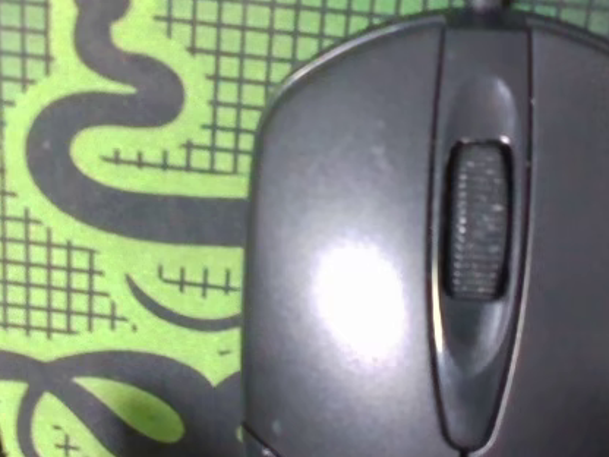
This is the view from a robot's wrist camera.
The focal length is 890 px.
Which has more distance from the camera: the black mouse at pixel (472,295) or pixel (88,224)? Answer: Pixel (88,224)
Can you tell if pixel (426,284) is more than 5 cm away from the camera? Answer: Yes
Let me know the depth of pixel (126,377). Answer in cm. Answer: 14.9 cm
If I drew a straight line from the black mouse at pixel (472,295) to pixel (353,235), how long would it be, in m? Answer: 0.016 m
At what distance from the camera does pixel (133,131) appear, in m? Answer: 0.136 m
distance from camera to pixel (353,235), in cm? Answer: 11.0 cm
